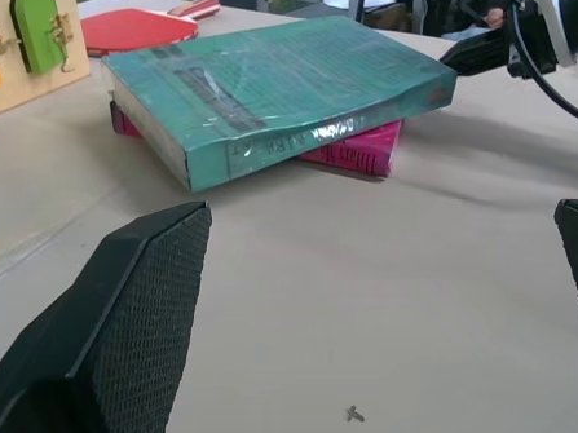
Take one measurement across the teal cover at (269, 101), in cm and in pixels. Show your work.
Physical size: about 23.5 cm
Edge pixels: (137, 126), (447, 68)
Apparent size = sqrt((447 - 137)^2 + (126 - 68)^2) = 315 px
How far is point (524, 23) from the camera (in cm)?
38.6
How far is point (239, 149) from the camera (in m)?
0.31
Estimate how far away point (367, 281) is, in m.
0.28
